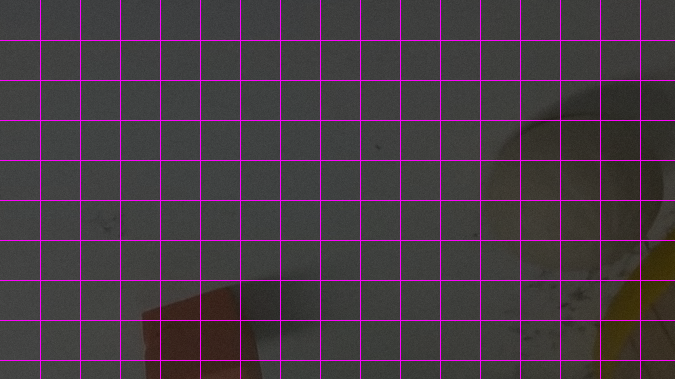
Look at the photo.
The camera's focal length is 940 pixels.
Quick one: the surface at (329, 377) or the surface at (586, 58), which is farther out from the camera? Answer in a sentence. Given the surface at (586, 58) and the surface at (329, 377), the farther one from the lens is the surface at (329, 377).
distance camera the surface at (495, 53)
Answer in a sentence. The camera depth at the surface at (495, 53) is 29.0 cm.
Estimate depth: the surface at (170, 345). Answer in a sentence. From where the picture was taken, the surface at (170, 345) is about 32.7 cm away.
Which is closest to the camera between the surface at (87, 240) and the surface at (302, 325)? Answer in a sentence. In the comparison between the surface at (87, 240) and the surface at (302, 325), the closer to the camera is the surface at (87, 240).
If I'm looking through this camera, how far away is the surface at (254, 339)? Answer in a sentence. Along the camera's viewing axis, the surface at (254, 339) is 36.3 cm out.
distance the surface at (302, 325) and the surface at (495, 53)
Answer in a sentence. Taking depth into account, the surface at (302, 325) and the surface at (495, 53) are 13.2 cm apart.
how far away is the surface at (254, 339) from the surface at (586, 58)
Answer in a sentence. Between the surface at (586, 58) and the surface at (254, 339), the distance is 15.7 cm.
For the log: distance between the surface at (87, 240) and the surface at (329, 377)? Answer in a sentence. The vector from the surface at (87, 240) to the surface at (329, 377) has a length of 13.1 cm.
